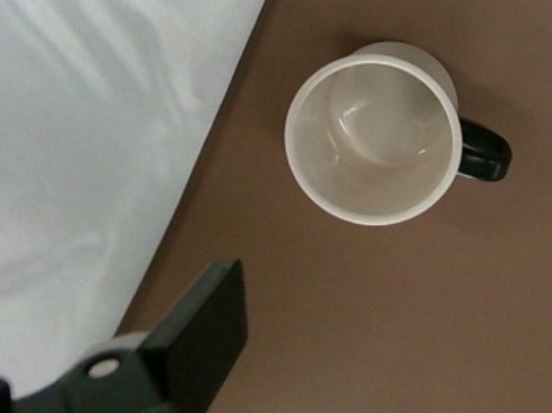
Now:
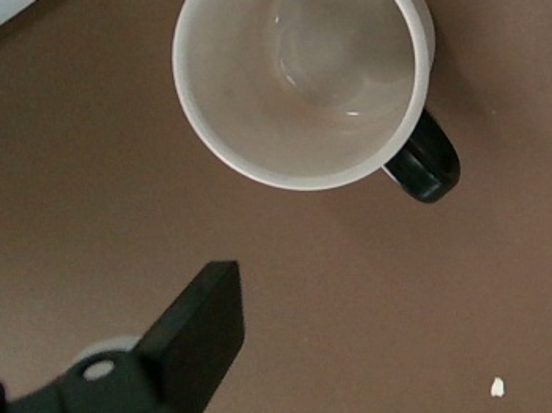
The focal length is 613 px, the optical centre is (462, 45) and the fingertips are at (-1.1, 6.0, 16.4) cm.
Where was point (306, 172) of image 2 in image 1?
[413, 203]
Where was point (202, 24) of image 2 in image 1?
[302, 150]
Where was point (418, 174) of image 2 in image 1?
[482, 165]
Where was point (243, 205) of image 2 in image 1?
[386, 246]
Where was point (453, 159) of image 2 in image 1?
[502, 142]
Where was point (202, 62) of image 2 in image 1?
[313, 171]
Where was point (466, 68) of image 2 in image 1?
[479, 78]
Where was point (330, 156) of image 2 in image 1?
[422, 185]
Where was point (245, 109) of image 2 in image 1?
[354, 186]
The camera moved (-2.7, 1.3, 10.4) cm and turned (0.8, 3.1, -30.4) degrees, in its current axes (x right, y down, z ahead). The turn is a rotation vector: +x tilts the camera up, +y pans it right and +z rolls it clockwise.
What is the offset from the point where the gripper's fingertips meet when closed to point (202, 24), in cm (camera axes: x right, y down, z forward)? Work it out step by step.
In image 1: (302, 150)
Lens distortion: small
With the camera's turn undone = (302, 150) rotated by (-0.8, -3.1, 30.4) degrees = (233, 54)
Disparity in x = 233 - 202 = 31 px
Pixels from centre = 233 - 462 = -229 px
Depth = (focal length × move right - pixels from centre × move ahead) / disparity = (613 × (-2.7) - (-229) × 10.4) / 31 = (-1655.1 - (-2381.6)) / 31 = 726.5 / 31 = 23.4 cm
Right of the camera = (x - centre x) × depth / focal length = (202 - 462) × 23.4 / 613 = -9.9 cm
Down from the camera = (y - centre y) × depth / focal length = (24 - 45) × 23.4 / 613 = -0.8 cm
From the fingertips = (right, down, depth) - fingertips = (-9.9, -0.8, 23.4) - (-1.1, 6.0, 16.4) = (-8.8, -6.8, 7.0) cm
Between the fingers? no
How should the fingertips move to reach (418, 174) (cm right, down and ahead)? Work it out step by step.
In image 1: (482, 165)
Lens distortion: small
With the camera's turn undone = (482, 165) rotated by (-0.8, -3.1, 30.4) degrees = (384, 159)
Disparity in x = 384 - 418 = -34 px
Pixels from centre = 384 - 462 = -78 px
Depth = (focal length × move right - pixels from centre × move ahead) / disparity = (613 × (-2.7) - (-78) × 10.4) / (-34) = (-1655.1 - (-811.2)) / (-34) = -843.9 / (-34) = 24.8 cm
Right of the camera = (x - centre x) × depth / focal length = (418 - 462) × 24.8 / 613 = -1.8 cm
Down from the camera = (y - centre y) × depth / focal length = (174 - 45) × 24.8 / 613 = 5.2 cm
From the fingertips = (right, down, depth) - fingertips = (-1.8, 5.2, 24.8) - (-1.1, 6.0, 16.4) = (-0.7, -0.8, 8.4) cm
Between the fingers? no
